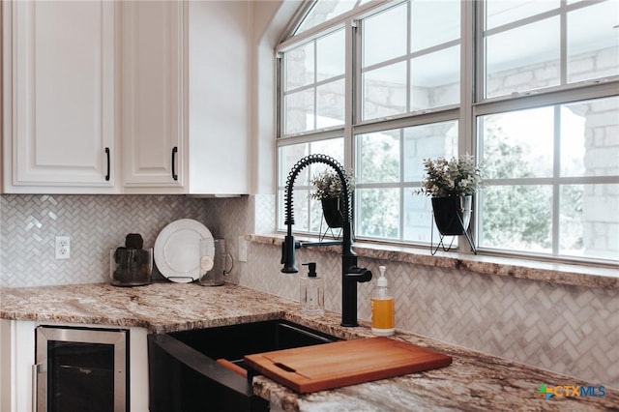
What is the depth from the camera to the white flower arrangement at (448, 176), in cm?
172.6
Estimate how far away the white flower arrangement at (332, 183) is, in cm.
221.3
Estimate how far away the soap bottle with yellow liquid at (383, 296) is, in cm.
186.4
